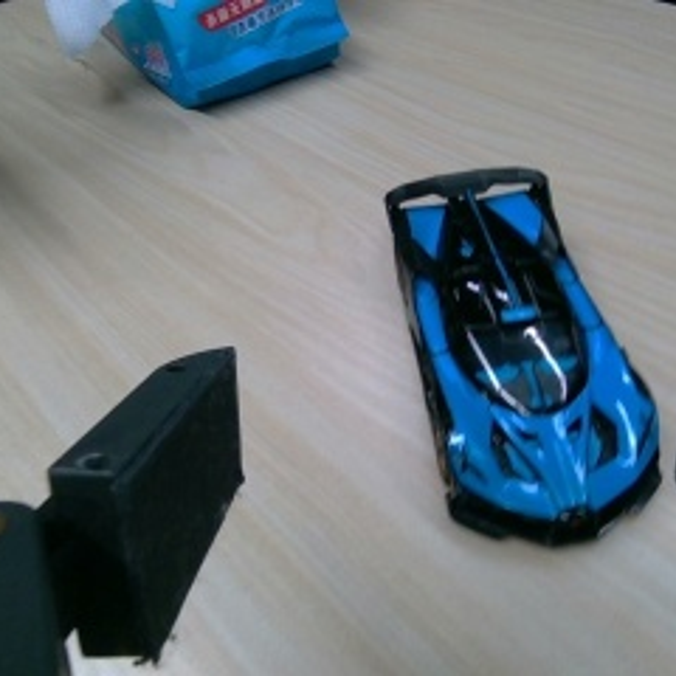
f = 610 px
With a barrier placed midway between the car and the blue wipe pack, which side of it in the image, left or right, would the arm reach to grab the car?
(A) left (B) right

B

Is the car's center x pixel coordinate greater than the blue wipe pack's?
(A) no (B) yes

B

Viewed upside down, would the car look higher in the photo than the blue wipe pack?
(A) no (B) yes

B

